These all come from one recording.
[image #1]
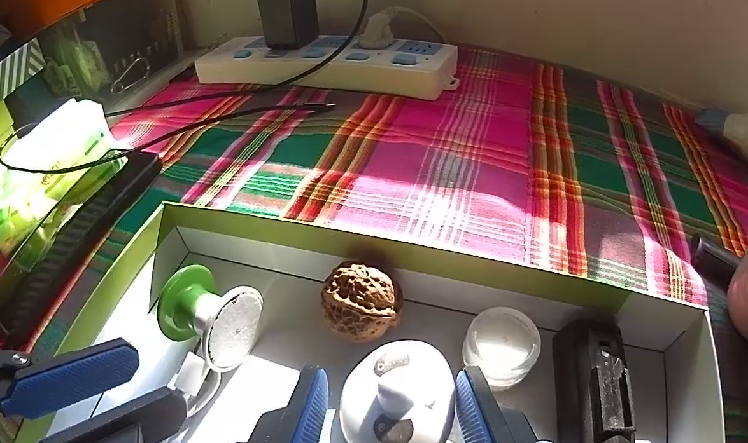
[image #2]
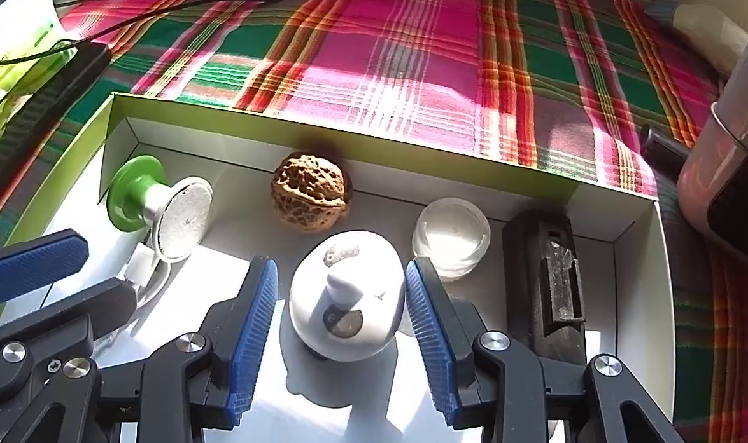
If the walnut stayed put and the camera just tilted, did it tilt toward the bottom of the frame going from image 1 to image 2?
yes
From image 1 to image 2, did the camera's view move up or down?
down
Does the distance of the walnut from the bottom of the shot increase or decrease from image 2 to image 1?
decrease
